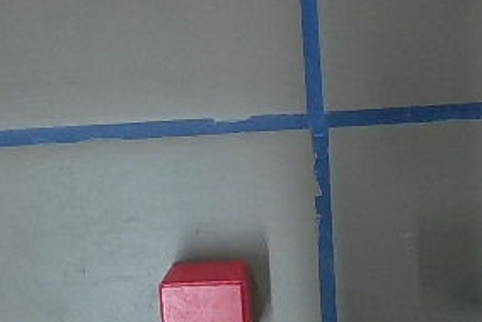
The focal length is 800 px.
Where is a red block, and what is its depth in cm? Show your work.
Location: (206, 310)
Opposite edges: (162, 314), (251, 311)
Apparent span = √((251 − 162)² + (314 − 311)²) = 89 px
Real span ≈ 5.0 cm
Distance = focal length × real span ÷ apparent span = 800 × 5.0 ÷ 89 = 44.9 cm
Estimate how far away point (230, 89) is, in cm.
48.0
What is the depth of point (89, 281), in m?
0.505
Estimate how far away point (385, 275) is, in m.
0.498
